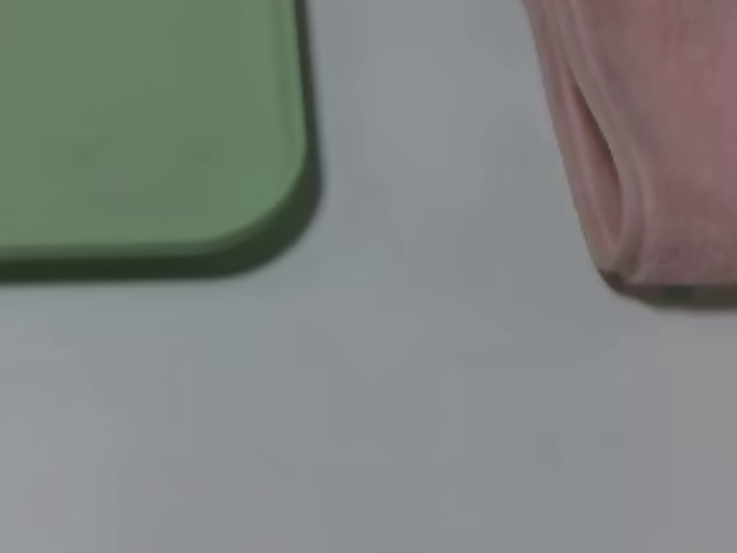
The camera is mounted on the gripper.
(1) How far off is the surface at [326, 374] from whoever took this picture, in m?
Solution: 0.384
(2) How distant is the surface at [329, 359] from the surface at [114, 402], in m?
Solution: 0.054
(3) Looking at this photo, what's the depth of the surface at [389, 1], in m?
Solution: 0.443
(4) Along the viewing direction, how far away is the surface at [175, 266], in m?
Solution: 0.394
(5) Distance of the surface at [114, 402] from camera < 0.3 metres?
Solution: No.
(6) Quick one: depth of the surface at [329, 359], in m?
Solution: 0.386
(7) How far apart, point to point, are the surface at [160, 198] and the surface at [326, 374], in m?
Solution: 0.065
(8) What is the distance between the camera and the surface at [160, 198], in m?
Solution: 0.399
